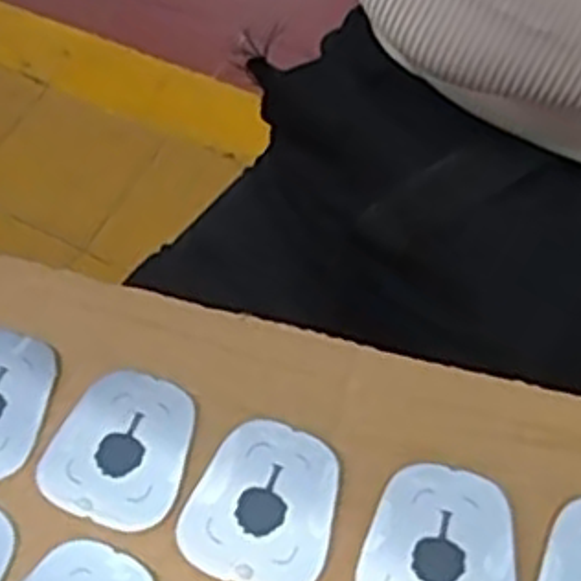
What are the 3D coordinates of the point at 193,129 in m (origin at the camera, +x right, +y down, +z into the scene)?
(-0.126, -0.210, 1.324)

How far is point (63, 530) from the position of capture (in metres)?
0.246

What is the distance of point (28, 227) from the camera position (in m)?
1.239

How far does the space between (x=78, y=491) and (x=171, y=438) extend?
2.6cm

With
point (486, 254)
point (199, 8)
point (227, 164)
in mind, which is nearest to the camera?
point (486, 254)

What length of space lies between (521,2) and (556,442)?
0.355ft

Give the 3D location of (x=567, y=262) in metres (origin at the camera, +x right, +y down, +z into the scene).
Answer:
(0.098, -0.011, 0.373)

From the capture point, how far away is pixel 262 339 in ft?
0.908

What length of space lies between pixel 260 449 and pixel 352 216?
0.166 m

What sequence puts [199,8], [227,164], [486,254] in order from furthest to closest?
[199,8] → [227,164] → [486,254]

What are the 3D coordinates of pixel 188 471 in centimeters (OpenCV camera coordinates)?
(-2.5, 4.3, 25.3)

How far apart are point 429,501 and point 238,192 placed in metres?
0.311

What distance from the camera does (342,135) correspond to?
428mm

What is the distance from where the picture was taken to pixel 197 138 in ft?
4.326

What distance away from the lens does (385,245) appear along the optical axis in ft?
1.317

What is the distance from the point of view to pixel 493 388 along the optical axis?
26.5 cm

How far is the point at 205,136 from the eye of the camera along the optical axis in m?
1.321

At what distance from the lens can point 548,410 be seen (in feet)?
0.854

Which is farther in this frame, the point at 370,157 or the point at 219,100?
the point at 219,100

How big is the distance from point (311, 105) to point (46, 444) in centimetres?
25.3

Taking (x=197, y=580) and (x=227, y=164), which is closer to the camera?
(x=197, y=580)

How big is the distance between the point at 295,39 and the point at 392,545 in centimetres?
121.5
